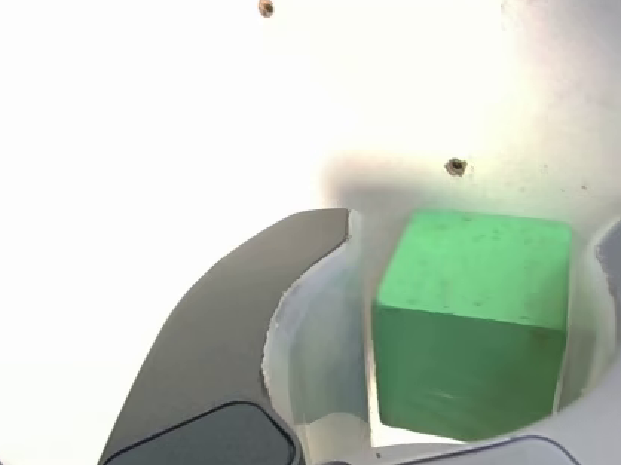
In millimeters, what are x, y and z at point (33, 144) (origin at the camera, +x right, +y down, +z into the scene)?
(-87, -27, 191)

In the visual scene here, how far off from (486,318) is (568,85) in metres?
0.054

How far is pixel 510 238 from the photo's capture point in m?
0.131

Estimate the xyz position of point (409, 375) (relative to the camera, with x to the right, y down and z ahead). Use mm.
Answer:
(21, 30, 121)

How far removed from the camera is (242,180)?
16.8 cm

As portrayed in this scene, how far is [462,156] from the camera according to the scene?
0.456 ft

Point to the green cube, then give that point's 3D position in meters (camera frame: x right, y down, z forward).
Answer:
[470, 320], at (0.031, 0.017, 0.110)

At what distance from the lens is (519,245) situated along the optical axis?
128mm

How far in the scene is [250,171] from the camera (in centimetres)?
16.5

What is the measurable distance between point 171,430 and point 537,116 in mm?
101

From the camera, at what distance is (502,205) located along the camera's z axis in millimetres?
142

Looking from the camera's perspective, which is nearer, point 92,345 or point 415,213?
point 415,213

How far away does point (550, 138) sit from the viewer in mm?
129

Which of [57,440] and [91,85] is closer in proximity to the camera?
[91,85]

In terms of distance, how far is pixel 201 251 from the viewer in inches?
7.49

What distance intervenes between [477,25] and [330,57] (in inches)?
1.36

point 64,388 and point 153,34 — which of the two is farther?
point 64,388

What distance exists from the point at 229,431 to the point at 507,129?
95 mm
